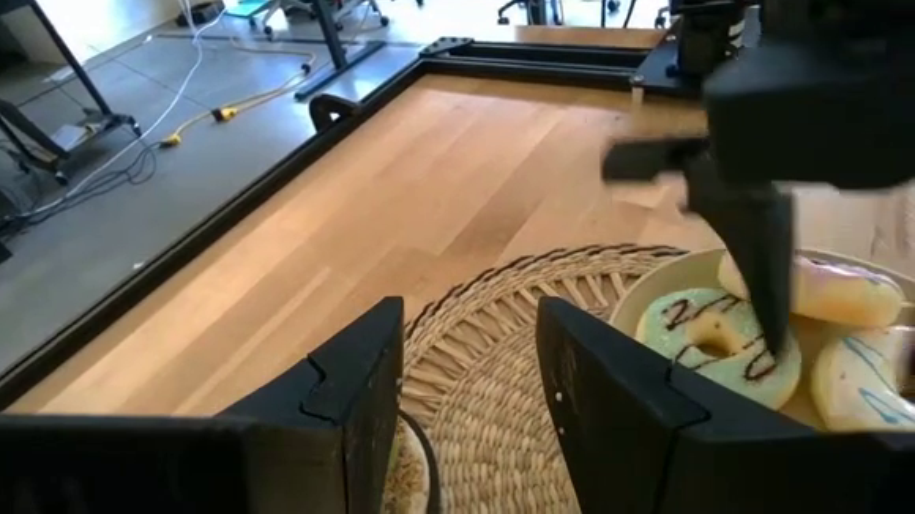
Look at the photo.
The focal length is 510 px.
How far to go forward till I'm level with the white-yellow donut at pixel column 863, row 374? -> Projected onto the approach axis, the distance from the fingertips to the white-yellow donut at pixel column 863, row 374 comes to 3.4 inches.
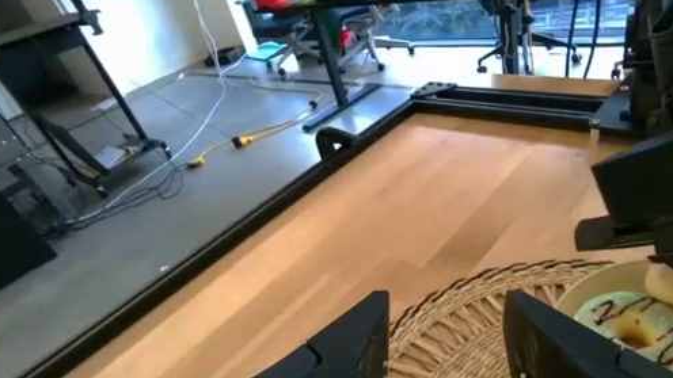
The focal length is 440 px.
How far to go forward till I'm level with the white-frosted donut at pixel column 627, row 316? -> Projected onto the approach axis, the distance from the fingertips to the white-frosted donut at pixel column 627, row 316 comes to 7.0 inches.
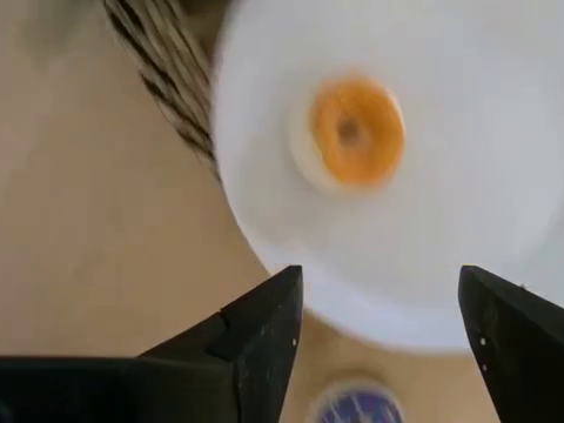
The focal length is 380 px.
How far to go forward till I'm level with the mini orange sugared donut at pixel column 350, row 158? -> Projected onto the approach axis, the distance from the fingertips to the mini orange sugared donut at pixel column 350, row 158 comes to 2.0 inches.
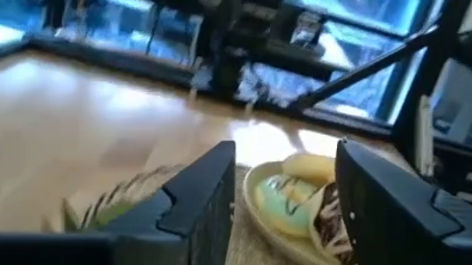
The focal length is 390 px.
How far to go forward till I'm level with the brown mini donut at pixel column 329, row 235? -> Projected onto the approach axis, the distance from the fingertips to the brown mini donut at pixel column 329, row 235 comes to 8.2 inches.
